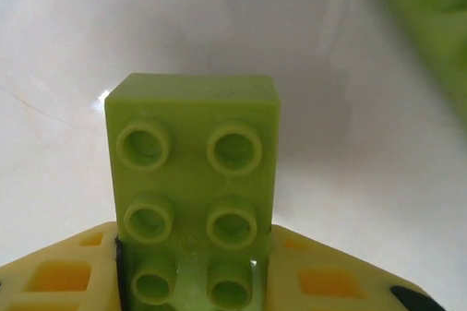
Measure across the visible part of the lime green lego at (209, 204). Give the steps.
Actual size: about 3.1 cm
Endpoints: (115, 204), (271, 204)
Apparent size = 271 - 115 = 156 px
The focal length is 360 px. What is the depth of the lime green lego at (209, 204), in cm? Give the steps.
Distance from the camera = focal length * actual size / apparent size = 360 * 3.1 / 156 = 7.2 cm
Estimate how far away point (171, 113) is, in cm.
6.5
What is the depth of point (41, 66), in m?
0.115
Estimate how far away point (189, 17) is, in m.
0.101
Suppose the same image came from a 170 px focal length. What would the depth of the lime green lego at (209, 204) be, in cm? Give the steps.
Distance from the camera = focal length * actual size / apparent size = 170 * 3.1 / 156 = 3.4 cm
